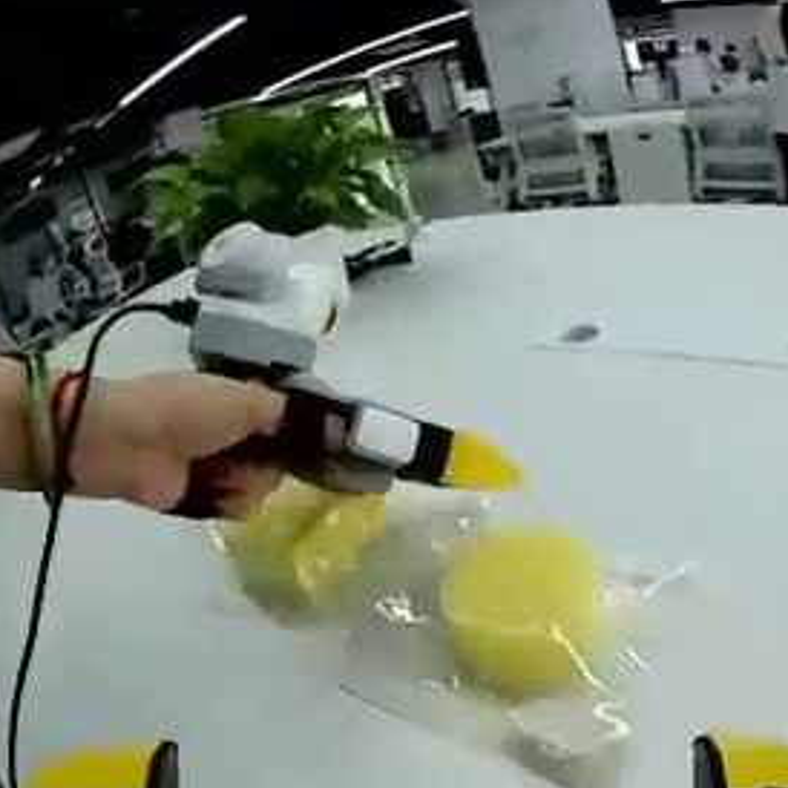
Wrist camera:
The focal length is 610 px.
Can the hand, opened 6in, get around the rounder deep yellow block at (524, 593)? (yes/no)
Yes
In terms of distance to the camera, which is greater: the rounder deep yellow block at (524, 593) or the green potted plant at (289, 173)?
The green potted plant
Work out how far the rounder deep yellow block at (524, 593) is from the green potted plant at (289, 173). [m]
0.675m
